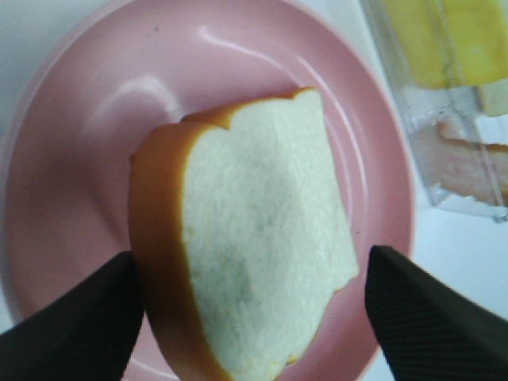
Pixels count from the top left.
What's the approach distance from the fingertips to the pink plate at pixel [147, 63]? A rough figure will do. Something like 0.08 m.
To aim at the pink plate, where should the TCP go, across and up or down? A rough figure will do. That's 0.04 m left and 0.06 m up.
